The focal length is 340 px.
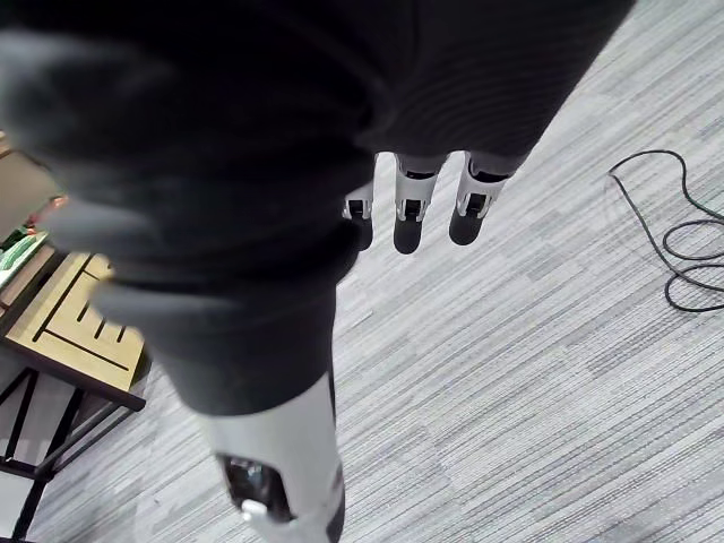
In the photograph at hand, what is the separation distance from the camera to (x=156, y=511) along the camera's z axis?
1.02 m

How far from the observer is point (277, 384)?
7.3 cm

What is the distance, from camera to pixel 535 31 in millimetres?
58

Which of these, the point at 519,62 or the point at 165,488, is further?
the point at 165,488

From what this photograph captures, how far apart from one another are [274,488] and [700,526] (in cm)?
64.7

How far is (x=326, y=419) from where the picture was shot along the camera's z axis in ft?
0.27

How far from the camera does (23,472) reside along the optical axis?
1.43 m

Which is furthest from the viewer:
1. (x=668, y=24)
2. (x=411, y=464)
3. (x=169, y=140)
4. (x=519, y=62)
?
(x=668, y=24)

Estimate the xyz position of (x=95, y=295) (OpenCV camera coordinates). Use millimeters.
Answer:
(-48, 2, 63)

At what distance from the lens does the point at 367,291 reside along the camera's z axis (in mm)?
1024

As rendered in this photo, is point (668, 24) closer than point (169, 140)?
No

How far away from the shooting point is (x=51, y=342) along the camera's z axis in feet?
4.29

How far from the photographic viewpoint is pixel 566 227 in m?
0.79

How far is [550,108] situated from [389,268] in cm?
94.9

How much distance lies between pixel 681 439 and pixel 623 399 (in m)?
0.09

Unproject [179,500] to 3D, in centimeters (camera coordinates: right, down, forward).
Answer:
(-50.3, 62.5, 98.8)

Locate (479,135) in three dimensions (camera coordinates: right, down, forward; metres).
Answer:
(0.030, -0.036, 0.082)

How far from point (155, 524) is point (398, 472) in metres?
0.80

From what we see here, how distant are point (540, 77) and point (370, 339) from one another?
2.838 feet

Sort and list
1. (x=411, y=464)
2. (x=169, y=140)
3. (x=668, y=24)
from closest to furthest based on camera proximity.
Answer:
(x=169, y=140) < (x=411, y=464) < (x=668, y=24)

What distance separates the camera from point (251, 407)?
7.4 cm

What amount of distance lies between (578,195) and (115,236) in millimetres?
982
